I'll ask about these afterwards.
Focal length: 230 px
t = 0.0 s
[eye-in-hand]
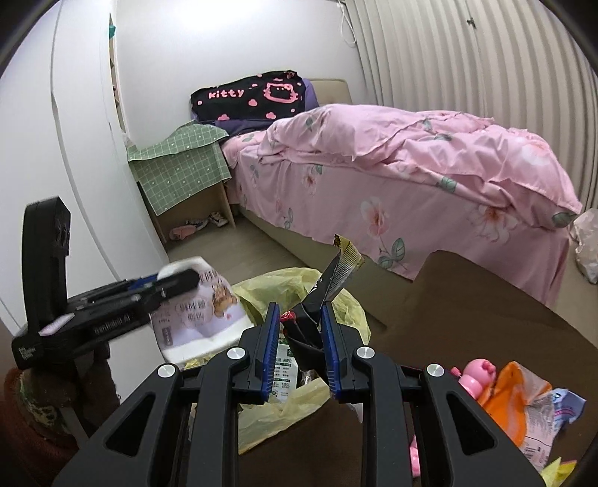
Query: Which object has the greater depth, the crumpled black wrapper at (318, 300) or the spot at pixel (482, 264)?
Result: spot at pixel (482, 264)
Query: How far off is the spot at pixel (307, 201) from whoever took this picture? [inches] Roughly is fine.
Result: 34
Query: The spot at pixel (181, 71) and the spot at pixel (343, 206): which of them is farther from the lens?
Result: spot at pixel (181, 71)
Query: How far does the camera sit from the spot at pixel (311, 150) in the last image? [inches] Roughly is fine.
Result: 28
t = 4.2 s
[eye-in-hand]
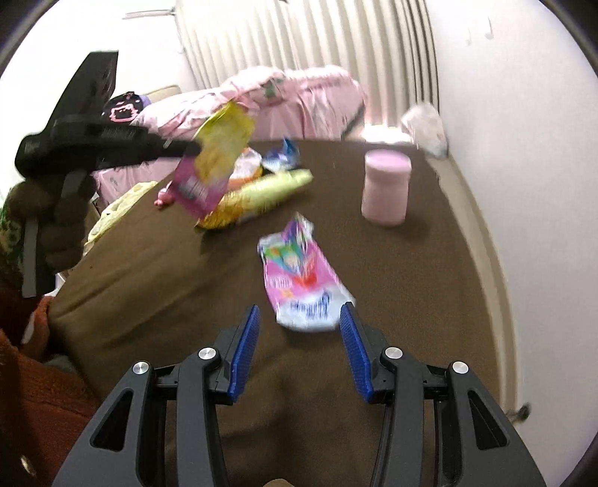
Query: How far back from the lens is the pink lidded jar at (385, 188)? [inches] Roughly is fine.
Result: 8
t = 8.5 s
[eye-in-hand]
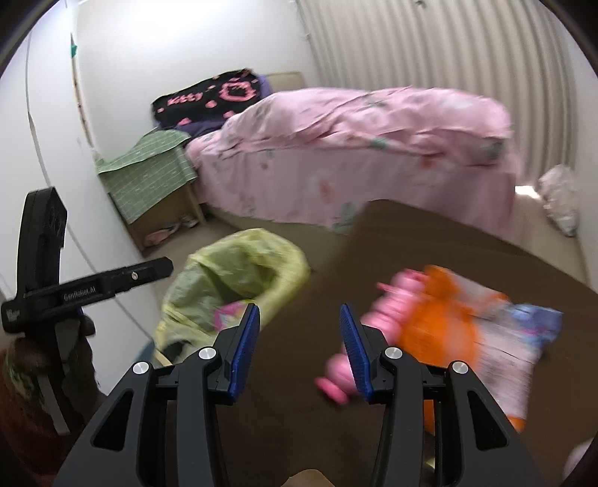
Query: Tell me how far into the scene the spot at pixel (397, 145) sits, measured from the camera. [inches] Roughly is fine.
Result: 16
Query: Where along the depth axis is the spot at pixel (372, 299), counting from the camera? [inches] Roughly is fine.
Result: 9
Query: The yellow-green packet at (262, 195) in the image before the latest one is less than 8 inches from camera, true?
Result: nope
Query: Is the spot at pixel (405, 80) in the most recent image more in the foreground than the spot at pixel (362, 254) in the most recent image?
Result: nope
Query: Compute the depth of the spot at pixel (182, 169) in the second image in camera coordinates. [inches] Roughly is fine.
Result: 7
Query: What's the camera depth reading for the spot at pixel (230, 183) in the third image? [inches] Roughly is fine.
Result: 45
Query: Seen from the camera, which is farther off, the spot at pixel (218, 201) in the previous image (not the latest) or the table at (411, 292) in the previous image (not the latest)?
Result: spot at pixel (218, 201) in the previous image (not the latest)
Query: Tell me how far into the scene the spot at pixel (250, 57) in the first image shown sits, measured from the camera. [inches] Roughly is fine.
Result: 58
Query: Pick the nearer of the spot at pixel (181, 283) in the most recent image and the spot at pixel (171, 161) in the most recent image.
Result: spot at pixel (181, 283) in the most recent image
